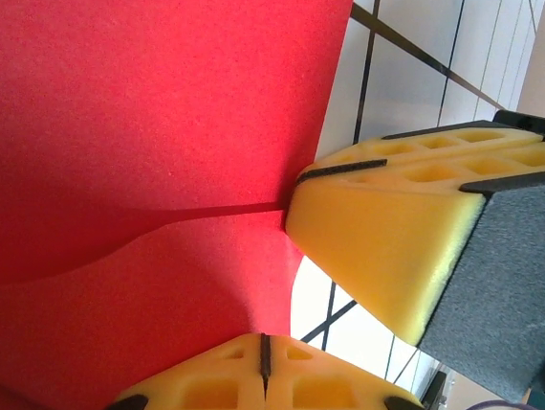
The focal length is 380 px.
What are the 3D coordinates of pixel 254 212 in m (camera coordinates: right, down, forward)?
(-0.004, 0.002, 0.086)

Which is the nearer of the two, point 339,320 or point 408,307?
point 408,307

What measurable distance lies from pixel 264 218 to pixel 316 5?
1.99 inches

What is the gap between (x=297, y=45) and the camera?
86 mm

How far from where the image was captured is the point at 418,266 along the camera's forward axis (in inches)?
2.95

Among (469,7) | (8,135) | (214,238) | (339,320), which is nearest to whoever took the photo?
(8,135)

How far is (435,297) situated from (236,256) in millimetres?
42

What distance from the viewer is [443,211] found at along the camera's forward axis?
2.80 inches

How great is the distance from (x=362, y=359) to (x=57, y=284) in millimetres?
167

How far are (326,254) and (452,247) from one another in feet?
0.09

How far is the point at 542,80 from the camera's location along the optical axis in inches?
21.07

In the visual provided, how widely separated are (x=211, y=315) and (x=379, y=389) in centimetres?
3.6

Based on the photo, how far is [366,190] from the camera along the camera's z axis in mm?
80

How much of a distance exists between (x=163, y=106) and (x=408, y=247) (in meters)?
0.05

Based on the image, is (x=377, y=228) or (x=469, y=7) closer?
(x=377, y=228)

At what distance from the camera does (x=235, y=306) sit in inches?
3.38

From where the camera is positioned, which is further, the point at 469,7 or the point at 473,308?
the point at 469,7

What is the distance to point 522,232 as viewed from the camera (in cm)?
7.2

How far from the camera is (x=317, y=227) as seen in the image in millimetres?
89

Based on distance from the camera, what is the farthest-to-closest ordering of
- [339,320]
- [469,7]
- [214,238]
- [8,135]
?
[469,7] > [339,320] > [214,238] > [8,135]

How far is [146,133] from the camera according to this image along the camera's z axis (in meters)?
0.06

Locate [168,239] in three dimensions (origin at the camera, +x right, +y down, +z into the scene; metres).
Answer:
(-0.018, 0.006, 0.066)

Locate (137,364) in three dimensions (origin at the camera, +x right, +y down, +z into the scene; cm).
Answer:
(-2.4, 2.8, 6.5)
